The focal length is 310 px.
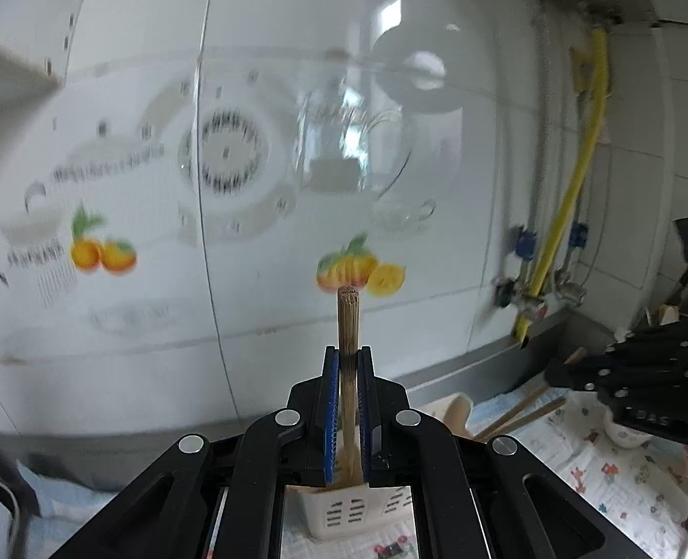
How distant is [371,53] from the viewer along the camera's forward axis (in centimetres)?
23.3

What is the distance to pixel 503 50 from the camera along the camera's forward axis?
0.925 ft

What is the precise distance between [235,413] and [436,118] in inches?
15.03

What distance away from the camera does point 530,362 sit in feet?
1.64

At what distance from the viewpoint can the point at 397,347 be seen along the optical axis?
1.214 ft

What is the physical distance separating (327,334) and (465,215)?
0.21 meters

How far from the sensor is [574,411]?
41.1 centimetres

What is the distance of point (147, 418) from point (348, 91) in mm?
384

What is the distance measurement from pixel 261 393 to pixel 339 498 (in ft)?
0.47

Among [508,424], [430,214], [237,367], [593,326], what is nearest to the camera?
[508,424]

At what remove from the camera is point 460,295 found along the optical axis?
15.15 inches

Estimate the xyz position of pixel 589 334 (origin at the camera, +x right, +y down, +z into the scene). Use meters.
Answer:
(0.503, 0.115, 0.493)

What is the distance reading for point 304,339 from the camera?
0.31 metres

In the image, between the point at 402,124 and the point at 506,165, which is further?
the point at 506,165

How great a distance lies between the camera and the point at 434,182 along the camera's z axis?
30.9 cm

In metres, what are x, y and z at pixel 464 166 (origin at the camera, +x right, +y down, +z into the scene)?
(0.135, -0.127, 0.318)

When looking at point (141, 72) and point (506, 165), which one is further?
point (506, 165)
